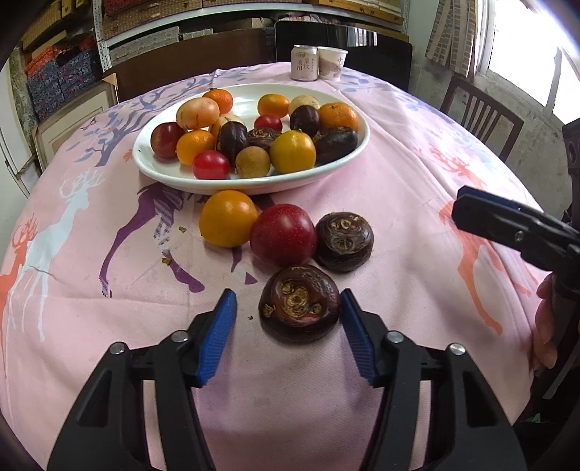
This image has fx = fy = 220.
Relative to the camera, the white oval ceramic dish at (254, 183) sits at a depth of 13.7 centimeters.
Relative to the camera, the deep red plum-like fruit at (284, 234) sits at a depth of 11.9 centimeters.
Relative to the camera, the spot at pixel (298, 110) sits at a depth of 19.6 centimeters.
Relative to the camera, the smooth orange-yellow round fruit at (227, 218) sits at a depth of 12.8 centimeters.
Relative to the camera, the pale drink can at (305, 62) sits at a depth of 38.3 centimeters.
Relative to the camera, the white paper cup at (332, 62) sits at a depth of 38.8 centimeters.
